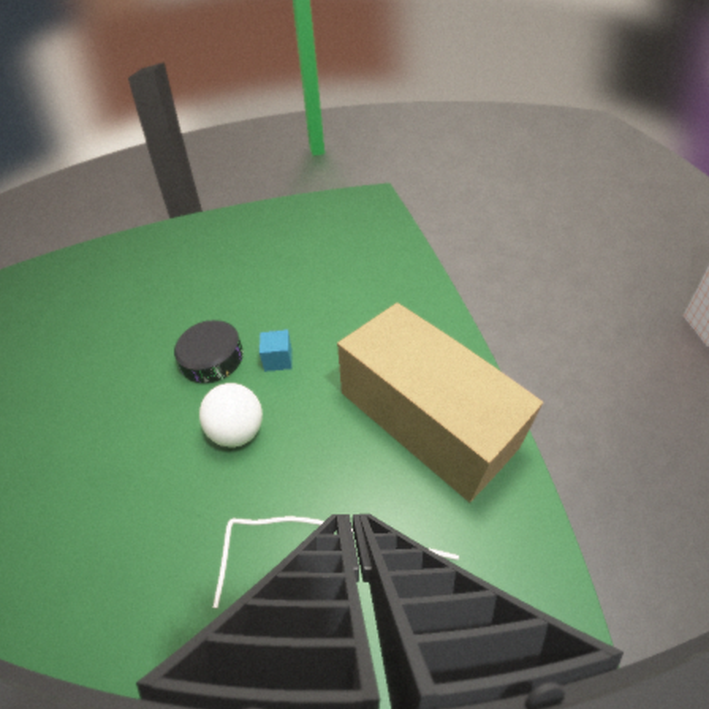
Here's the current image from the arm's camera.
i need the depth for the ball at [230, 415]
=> 0.408 m
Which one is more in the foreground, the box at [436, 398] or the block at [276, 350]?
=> the box
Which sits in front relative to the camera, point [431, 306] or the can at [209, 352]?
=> the can at [209, 352]
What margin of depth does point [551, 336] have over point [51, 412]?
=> 1.280 m
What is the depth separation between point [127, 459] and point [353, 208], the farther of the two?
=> 0.353 m
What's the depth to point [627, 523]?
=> 1.184 m
